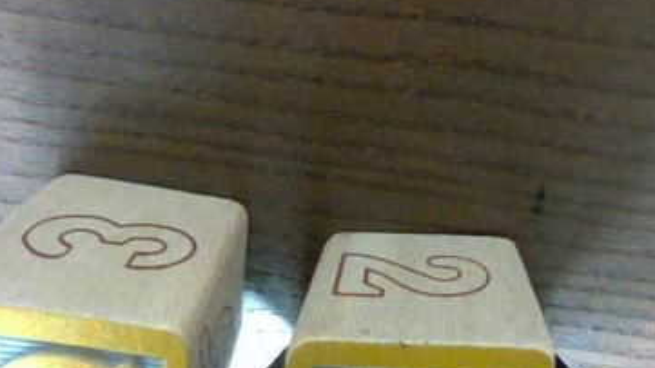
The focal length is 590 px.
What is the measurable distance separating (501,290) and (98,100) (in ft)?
0.203

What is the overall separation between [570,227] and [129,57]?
2.73 inches

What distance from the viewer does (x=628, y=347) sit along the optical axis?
3.83 inches

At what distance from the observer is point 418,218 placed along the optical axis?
9.1 cm

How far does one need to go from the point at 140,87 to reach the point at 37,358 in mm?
37

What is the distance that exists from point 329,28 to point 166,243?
3.5 centimetres

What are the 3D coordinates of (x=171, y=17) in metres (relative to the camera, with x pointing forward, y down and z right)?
(0.081, -0.022, -0.021)

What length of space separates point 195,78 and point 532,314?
55mm

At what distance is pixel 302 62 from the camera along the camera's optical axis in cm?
8.2

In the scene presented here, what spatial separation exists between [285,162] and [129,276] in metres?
0.027

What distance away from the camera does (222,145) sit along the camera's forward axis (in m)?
0.089

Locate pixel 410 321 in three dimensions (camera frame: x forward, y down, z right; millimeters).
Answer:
(69, 16, 10)

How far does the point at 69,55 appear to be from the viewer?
0.279 feet

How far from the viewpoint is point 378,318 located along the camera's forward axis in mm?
71

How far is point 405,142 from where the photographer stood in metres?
0.085

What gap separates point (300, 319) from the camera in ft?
0.236

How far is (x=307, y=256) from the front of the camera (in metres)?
0.095

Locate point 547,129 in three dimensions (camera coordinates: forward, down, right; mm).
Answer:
(82, -8, 32)
